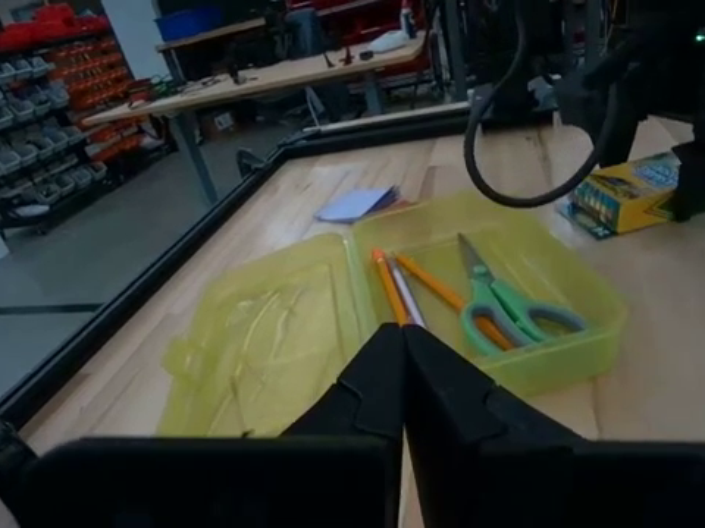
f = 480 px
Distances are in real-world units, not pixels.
What's the straight distance from the spot at (613, 91) over to the spot at (33, 47)? Round it.
They're about 17ft apart.
Work out how far the spot at (112, 46) is from the spot at (163, 156). Round it.
About 4ft.
Between the spot at (112, 46) and the spot at (644, 266), what's closest to the camera?
Closer: the spot at (644, 266)
Need depth of the spot at (33, 47) from the camera. Round it.
Depth: 14ft.
Find the depth of the spot at (40, 40). Round it.
Around 14ft.
How far does the spot at (163, 156) lie from the point of view of this shot? Round it.
18ft or so.
Could you work out the distance between the spot at (40, 40) and the spot at (644, 266)? Round it.
Best guess: 17ft.
